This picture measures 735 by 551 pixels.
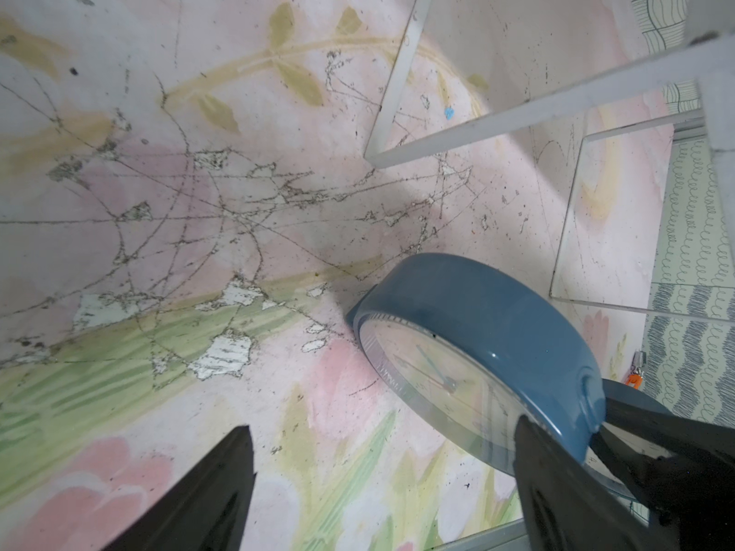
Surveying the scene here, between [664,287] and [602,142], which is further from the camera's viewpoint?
[664,287]

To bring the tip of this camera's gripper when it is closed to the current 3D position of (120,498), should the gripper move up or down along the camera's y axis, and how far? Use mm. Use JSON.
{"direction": "down", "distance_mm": 42}

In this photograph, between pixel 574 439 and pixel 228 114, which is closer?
pixel 574 439

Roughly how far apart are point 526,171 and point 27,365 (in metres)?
0.37

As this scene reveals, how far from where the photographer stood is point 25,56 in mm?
117

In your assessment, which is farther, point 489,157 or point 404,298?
point 489,157

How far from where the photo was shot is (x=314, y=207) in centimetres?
18.2

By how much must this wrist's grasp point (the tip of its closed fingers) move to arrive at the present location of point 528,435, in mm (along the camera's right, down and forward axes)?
(41, -4, -7)

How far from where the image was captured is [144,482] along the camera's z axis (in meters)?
0.15

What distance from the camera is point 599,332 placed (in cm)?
45.2

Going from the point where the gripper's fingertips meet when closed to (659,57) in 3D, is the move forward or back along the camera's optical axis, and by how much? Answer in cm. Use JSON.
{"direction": "back", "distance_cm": 1.8}

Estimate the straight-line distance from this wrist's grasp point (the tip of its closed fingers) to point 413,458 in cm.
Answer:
17.2

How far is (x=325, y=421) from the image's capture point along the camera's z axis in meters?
0.20

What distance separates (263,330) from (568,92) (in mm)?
166

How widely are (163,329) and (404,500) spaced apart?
20.6cm

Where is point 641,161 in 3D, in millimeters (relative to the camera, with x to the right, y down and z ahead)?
(488, -190, 517)

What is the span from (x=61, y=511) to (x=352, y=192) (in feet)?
0.62

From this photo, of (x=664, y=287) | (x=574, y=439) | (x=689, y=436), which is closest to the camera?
(x=574, y=439)

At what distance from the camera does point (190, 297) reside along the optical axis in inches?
5.96

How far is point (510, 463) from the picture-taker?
183 millimetres

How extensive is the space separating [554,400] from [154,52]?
0.21 meters

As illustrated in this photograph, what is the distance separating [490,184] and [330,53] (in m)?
0.17

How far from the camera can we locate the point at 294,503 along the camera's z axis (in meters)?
0.19

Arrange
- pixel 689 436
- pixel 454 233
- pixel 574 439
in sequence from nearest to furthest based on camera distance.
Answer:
pixel 574 439 < pixel 689 436 < pixel 454 233

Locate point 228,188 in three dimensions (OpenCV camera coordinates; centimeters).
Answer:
(-6.8, -4.0, 15.7)

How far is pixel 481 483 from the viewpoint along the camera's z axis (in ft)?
0.98

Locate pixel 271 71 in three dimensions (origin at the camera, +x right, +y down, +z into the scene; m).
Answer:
(-0.050, -0.100, 0.163)
